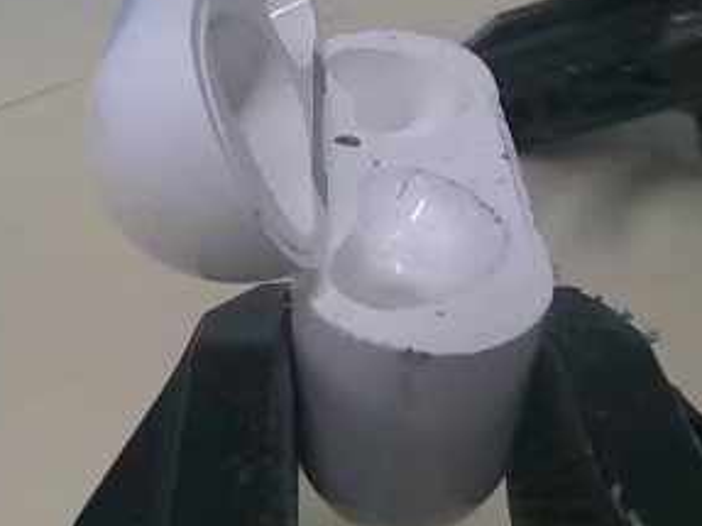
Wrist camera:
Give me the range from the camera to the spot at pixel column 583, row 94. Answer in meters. 0.224 m
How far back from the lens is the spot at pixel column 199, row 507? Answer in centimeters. 6.3 cm
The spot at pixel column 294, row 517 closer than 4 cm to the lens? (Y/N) N
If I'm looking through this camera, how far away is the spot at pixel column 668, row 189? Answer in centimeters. 23.6 cm
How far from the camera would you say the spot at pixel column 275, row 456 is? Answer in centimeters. 6.6 cm
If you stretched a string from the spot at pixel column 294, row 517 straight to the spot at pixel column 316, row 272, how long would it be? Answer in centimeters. 1.9 cm
